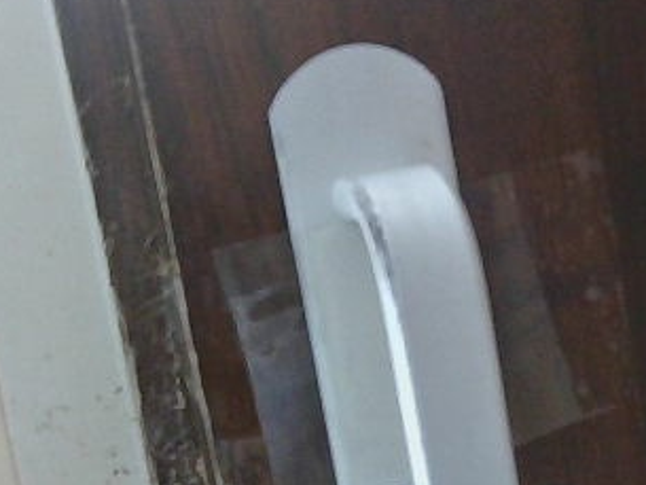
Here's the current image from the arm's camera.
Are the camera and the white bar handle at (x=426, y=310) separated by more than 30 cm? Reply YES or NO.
NO
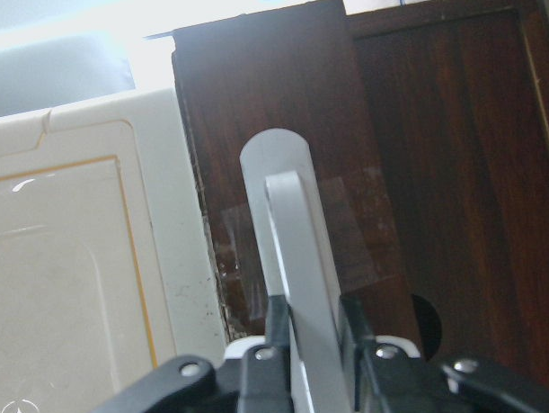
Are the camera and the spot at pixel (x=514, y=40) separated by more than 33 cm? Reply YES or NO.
NO
